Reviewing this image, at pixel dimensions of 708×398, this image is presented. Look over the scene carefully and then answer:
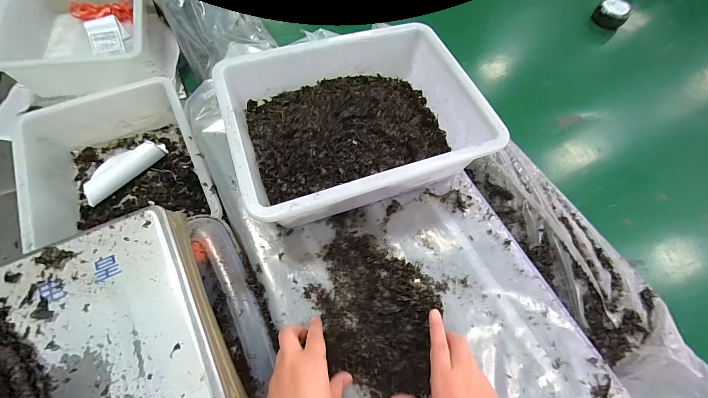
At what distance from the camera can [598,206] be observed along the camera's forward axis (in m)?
1.49

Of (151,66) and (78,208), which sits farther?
(151,66)

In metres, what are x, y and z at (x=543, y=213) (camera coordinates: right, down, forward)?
(0.320, 0.024, 0.544)

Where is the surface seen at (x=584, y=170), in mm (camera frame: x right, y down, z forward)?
(1074, -134, 1501)

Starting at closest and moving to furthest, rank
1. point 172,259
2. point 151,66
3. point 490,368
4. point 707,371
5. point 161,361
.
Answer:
1. point 161,361
2. point 172,259
3. point 490,368
4. point 707,371
5. point 151,66

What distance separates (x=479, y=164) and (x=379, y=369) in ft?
1.29

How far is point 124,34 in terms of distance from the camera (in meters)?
0.85

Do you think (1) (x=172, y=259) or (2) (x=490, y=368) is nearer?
(1) (x=172, y=259)

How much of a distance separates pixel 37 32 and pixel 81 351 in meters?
0.92

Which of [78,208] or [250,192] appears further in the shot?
[78,208]

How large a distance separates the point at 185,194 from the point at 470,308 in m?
0.55

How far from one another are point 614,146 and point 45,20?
97.36 inches

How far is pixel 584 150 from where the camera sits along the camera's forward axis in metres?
1.56

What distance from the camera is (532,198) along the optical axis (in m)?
0.55

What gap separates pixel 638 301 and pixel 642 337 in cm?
5.8

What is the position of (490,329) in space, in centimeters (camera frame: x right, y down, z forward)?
(18.3, 17.4, 43.1)

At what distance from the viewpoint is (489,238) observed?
1.619 feet

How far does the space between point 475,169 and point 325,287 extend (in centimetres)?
35.4

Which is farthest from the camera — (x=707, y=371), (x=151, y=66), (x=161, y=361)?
(x=151, y=66)

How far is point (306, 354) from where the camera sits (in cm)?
34.3

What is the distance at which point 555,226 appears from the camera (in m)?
0.53

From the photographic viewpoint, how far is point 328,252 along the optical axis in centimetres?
46.6

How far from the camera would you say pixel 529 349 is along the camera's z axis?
42.4cm
